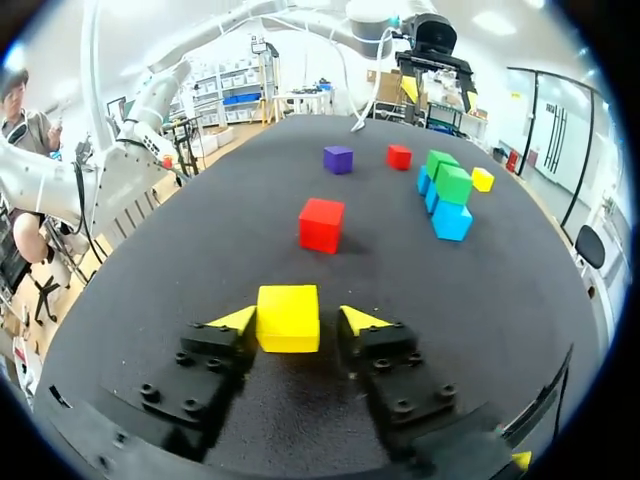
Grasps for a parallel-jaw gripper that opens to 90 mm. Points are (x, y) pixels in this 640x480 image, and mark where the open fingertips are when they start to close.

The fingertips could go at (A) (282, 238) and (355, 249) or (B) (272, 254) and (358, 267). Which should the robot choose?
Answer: A

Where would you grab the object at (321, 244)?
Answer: [[292, 227], [353, 238]]

